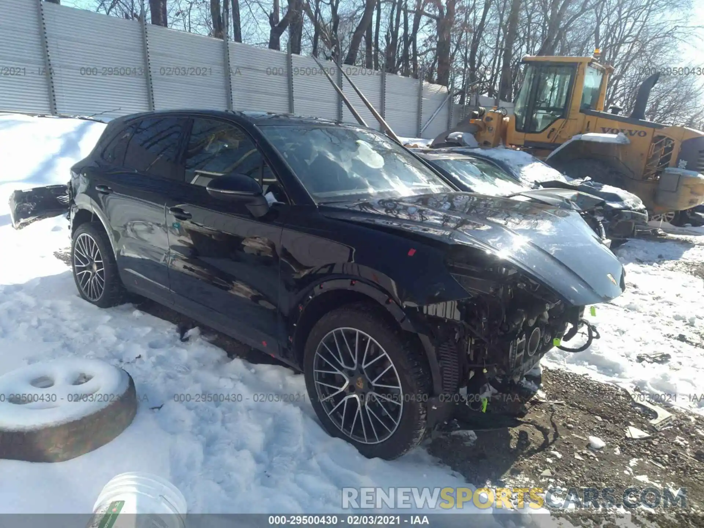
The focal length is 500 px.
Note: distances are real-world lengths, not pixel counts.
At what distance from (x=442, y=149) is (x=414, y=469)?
6418mm

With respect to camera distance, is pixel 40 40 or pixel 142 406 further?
pixel 40 40

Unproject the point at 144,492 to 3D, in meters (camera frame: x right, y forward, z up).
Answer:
(-0.84, 2.02, -0.93)

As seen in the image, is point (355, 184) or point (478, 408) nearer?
point (478, 408)

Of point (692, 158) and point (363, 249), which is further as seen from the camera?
point (692, 158)

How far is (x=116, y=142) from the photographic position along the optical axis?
4496 mm

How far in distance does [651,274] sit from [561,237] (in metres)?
4.75

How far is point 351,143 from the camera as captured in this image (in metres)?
3.70

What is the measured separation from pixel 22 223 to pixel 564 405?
20.8 feet

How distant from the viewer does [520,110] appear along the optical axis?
11711 mm

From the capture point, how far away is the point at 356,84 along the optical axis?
21.9 meters

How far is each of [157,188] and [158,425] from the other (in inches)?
71.3

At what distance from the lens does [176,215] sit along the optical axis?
141 inches

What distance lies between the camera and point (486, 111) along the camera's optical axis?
13.2 metres

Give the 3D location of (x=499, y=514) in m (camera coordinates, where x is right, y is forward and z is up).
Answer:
(0.72, 2.46, -1.23)

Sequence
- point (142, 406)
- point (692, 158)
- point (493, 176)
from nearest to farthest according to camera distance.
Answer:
1. point (142, 406)
2. point (493, 176)
3. point (692, 158)

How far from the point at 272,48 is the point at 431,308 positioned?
27.9m

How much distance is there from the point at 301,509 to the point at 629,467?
1897 mm

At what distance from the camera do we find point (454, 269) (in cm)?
248

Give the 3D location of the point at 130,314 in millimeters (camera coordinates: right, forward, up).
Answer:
(-1985, 4477, -452)

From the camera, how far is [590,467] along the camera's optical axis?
2852 millimetres

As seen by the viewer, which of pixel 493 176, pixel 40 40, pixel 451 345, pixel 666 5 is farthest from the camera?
pixel 666 5

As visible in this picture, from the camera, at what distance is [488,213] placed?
3090mm
